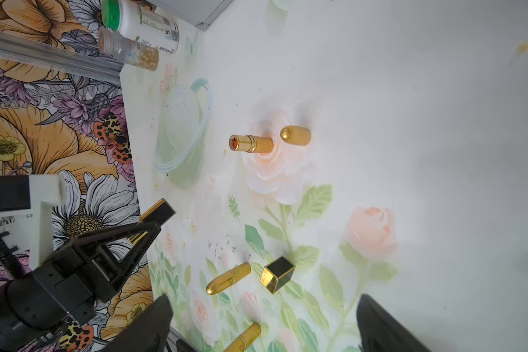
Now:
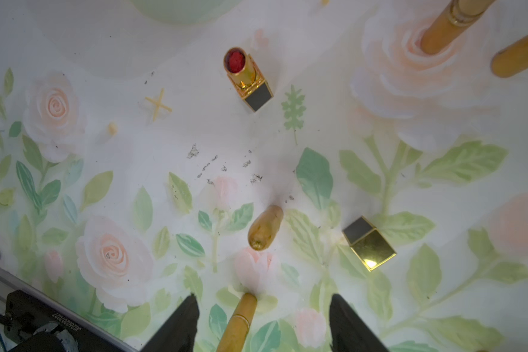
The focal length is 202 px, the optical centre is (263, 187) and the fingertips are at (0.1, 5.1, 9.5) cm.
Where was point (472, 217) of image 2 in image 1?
[336, 236]
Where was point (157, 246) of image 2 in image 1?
[213, 300]
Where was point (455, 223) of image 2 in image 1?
[330, 244]
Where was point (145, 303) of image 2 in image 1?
[219, 338]
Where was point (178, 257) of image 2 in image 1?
[222, 305]
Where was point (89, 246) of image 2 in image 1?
[193, 307]
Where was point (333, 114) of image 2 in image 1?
[247, 201]
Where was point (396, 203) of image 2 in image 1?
[294, 241]
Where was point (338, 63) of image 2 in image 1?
[239, 175]
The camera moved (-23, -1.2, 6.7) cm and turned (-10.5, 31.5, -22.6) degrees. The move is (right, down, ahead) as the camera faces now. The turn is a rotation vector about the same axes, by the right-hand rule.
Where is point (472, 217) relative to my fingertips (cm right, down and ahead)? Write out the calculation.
Same point in image 1: (336, 236)
Lens distortion: small
Without the rotation = (336, 236) rotated by (10.5, -31.5, 22.6) degrees = (207, 199)
Shift in x = 207 - 472 = -265 px
Pixels from centre = 207 - 263 = -56 px
Depth = (focal length * move right - pixels from centre * move ahead) / shift = (202 * (-23) - (-56) * 6.7) / (-265) = (-4646 - (-375.2)) / (-265) = -4270.8 / (-265) = 16.1 cm
Right of the camera ≈ 16.7 cm
Down from the camera ≈ 2.2 cm
Offset = (right, down, depth) - fingertips = (16.7, 2.2, 16.1) - (0.1, 5.1, 9.5) = (16.6, -2.9, 6.6) cm
Between the fingers? no
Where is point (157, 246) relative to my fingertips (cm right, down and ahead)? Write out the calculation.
Same point in image 1: (213, 300)
Lens distortion: small
Without the rotation = (213, 300) rotated by (10.5, -31.5, 22.6) degrees = (19, 230)
Shift in x = 19 - 157 = -138 px
Pixels from centre = 19 - 263 = -244 px
Depth = (focal length * move right - pixels from centre * move ahead) / shift = (202 * (-23) - (-244) * 6.7) / (-138) = (-4646 - (-1634.8)) / (-138) = -3011.2 / (-138) = 21.8 cm
Right of the camera ≈ -11.3 cm
Down from the camera ≈ 5.9 cm
Offset = (right, down, depth) - fingertips = (-11.3, 5.9, 21.8) - (0.1, 5.1, 9.5) = (-11.4, 0.8, 12.3) cm
Between the fingers? no
